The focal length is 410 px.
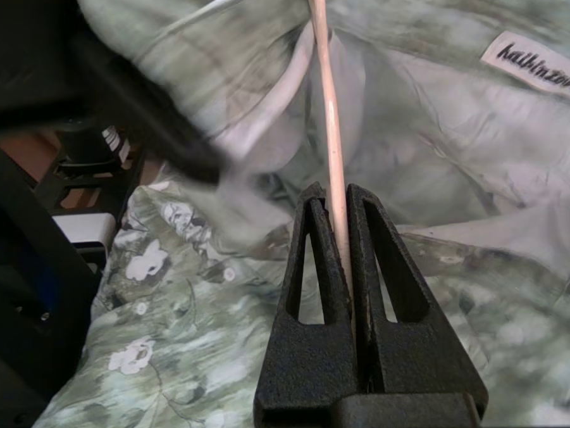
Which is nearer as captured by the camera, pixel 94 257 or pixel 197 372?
pixel 197 372

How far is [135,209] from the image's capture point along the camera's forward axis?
484 mm

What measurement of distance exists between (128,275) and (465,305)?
331 mm

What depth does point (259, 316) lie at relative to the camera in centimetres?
32.2

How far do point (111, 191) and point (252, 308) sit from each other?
1.263 feet

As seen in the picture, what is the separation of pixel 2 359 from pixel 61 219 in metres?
0.26

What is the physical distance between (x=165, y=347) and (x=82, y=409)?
0.265 feet

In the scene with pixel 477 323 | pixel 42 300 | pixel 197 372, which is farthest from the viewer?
pixel 42 300

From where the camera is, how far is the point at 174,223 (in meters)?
0.46

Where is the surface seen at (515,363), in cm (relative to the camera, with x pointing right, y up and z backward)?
(12.6, -8.1, -21.4)

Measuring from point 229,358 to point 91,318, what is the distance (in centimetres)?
19.9

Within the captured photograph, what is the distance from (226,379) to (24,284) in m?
0.29

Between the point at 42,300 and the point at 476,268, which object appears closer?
the point at 476,268

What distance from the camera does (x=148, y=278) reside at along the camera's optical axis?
42.2cm

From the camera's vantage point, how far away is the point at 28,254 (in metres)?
0.41

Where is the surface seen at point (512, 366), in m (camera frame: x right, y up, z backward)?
(0.124, -0.083, -0.214)

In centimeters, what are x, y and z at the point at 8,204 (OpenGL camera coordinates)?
(-24.1, 0.9, -36.7)

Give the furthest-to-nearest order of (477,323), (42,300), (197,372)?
(42,300), (197,372), (477,323)

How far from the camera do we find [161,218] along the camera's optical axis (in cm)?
46.8

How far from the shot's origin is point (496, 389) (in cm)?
21.1

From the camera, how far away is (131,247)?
0.45 metres

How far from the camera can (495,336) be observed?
0.747 ft
